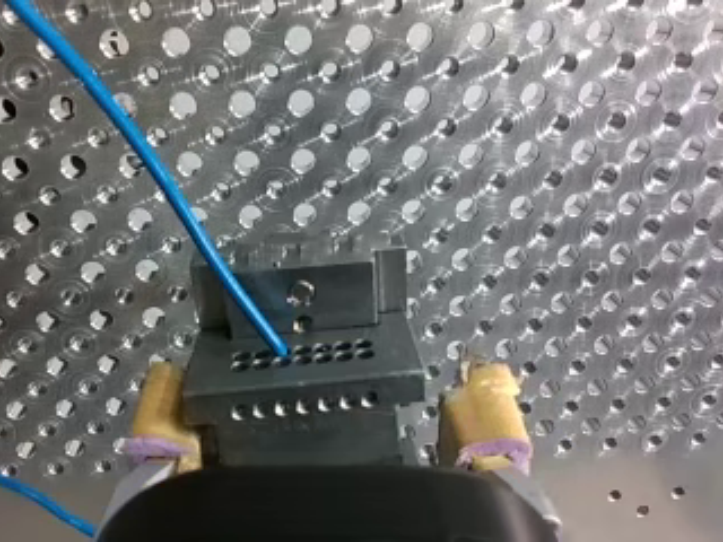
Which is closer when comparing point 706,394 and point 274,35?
point 274,35

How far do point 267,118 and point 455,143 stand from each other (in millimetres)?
66

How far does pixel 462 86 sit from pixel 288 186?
69mm

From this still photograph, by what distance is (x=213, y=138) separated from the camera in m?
0.23

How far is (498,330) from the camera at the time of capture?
27.6 centimetres

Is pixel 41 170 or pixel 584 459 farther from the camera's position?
pixel 584 459

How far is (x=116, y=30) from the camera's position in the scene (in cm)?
21.8

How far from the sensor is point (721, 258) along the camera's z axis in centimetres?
27.4

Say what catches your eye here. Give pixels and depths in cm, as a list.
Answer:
- perforated table [631, 170]: 25.6 cm
- dark connector block [303, 362]: 12.8 cm

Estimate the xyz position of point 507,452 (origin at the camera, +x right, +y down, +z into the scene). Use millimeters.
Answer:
(26, 33, 124)

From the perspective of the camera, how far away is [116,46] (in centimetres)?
21.9

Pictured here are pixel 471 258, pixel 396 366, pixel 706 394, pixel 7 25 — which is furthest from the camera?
pixel 706 394

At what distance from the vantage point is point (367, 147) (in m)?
0.24

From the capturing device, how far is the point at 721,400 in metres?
0.30

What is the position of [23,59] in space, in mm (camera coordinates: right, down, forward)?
(-110, -69, 218)

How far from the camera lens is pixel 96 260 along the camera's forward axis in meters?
0.25

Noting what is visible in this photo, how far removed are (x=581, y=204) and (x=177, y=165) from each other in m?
0.15

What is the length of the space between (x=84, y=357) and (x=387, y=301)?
17.1 cm
